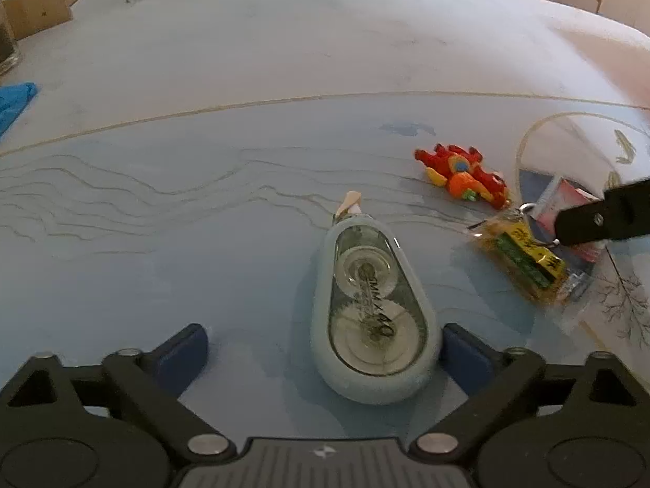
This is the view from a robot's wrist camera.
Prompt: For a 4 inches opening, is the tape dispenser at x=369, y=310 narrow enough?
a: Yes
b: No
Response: a

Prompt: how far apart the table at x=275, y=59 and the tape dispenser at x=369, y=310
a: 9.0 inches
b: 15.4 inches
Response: a

